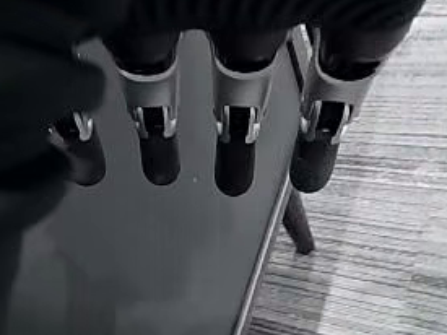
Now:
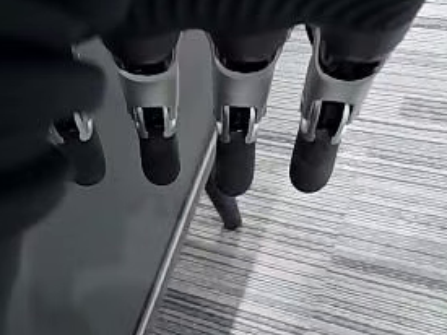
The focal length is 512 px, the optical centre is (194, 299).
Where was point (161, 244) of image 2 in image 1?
[241, 275]
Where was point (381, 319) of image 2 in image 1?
out of view
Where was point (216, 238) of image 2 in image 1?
[290, 263]
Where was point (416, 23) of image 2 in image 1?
out of view
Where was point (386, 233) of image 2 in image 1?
out of view
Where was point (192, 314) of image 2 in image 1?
out of view
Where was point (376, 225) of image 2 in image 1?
out of view
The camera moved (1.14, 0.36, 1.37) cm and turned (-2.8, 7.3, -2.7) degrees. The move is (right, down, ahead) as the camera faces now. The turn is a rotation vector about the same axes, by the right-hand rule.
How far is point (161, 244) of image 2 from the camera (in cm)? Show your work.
Same point in image 1: (241, 275)
Lens distortion: small
With the camera's turn undone = (241, 275) rotated by (2.8, -7.3, 2.7) degrees = (177, 251)
Parallax in x = 177 − 161 = 16 px
Pixels from centre = 177 − 194 = -17 px
Depth = (focal length × move right − pixels from centre × move ahead) ÷ parallax = (512 × 1.14 − (-17) × 1.37) ÷ 16 = (583.68 − (-23.29)) ÷ 16 = 606.97 ÷ 16 = 37.9 cm
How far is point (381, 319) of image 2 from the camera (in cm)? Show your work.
Same point in image 1: out of view, so can't triangulate
Estimated depth ≈ 54.6 cm
